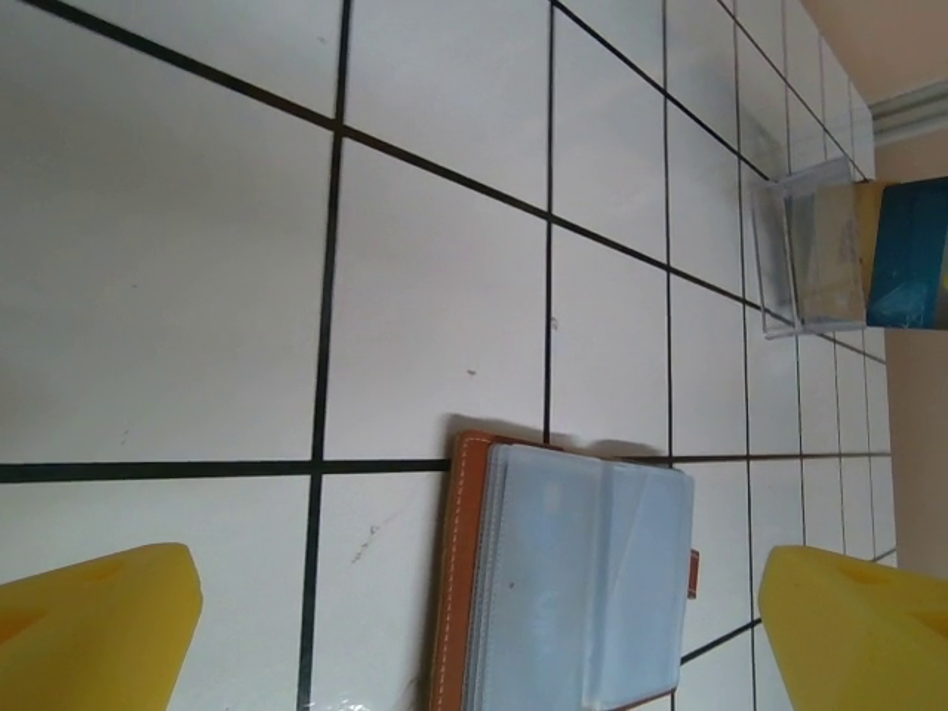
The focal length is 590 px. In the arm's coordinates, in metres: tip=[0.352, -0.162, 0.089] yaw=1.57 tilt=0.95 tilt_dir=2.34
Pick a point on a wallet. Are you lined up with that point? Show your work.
Wallet: at (571, 563)
Spot straight below the gripper: (257, 523)
Offset right in the image: about 0.116 m
Offset up in the image: about -0.024 m
Image right, in the arm's axes = (cos(yaw), sin(yaw)) = (cos(1.57), sin(1.57)) = (0.001, 1.000)
Image up, in the arm's axes = (-sin(yaw), cos(yaw)) = (-1.000, 0.001)
Move = offset right * image right + offset up * image up = 0.116 * (0.001, 1.000) + (-0.024) * (-1.000, 0.001) = (0.024, 0.116) m
New position = tip + move = (0.352, -0.162) + (0.024, 0.116) = (0.376, -0.046) m
Distance to move = sqrt(0.024^2 + 0.116^2) = 0.118 m
Lined up (within 0.02 m)? 0.118 >= 0.02, so no
